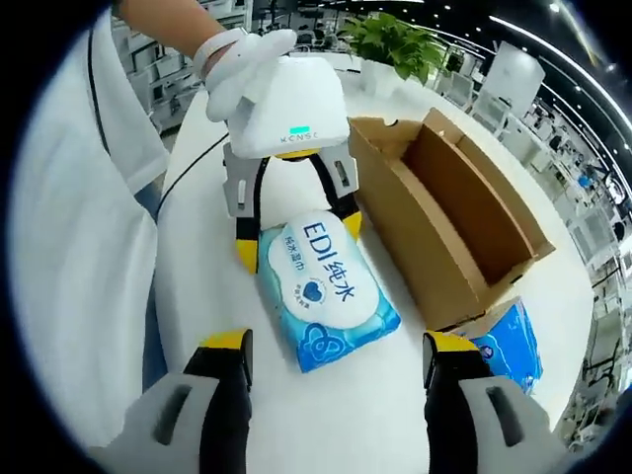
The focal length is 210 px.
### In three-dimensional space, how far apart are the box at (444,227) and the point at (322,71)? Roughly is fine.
roughly 11 inches

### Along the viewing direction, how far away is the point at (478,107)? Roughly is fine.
roughly 70 inches

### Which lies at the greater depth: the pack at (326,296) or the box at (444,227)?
the box

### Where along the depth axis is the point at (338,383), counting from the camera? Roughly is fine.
roughly 7 inches

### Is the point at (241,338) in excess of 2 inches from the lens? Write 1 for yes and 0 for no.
1

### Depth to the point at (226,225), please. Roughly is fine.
roughly 10 inches

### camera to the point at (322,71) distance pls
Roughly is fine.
roughly 3 inches

